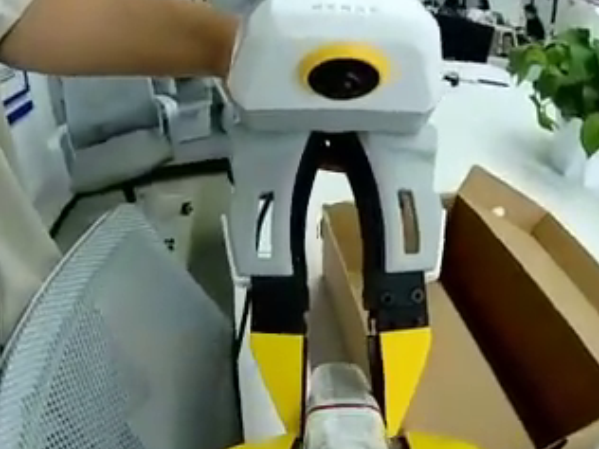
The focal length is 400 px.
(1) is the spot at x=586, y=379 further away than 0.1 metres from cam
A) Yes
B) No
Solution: A
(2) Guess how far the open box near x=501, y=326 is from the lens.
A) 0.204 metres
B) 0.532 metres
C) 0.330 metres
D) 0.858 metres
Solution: C
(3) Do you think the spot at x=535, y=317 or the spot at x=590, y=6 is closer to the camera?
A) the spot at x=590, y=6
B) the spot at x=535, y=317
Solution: B
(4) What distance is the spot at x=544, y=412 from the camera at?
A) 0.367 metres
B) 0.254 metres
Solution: B
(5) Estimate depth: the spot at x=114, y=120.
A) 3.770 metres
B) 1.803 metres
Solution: B
